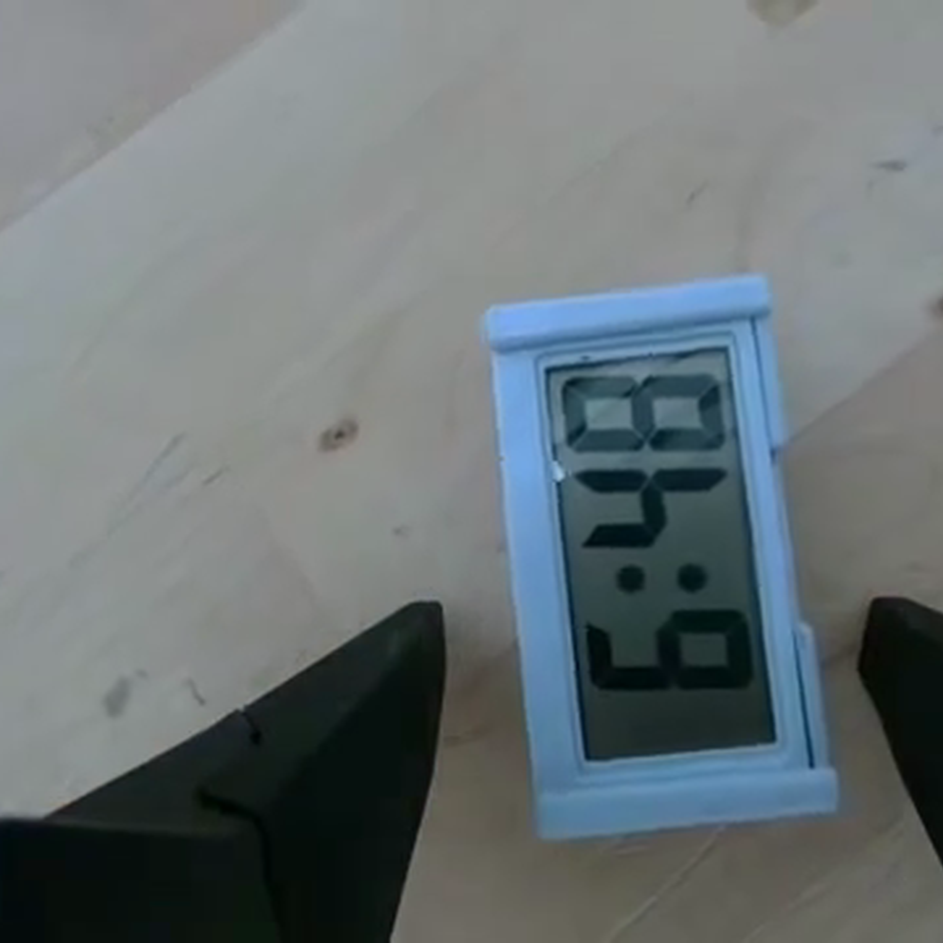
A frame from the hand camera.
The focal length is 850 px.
Please tell me the depth of the small blue-cased digital clock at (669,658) as seen from the camera. Measure in inches. Format: JSON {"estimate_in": 3.8}
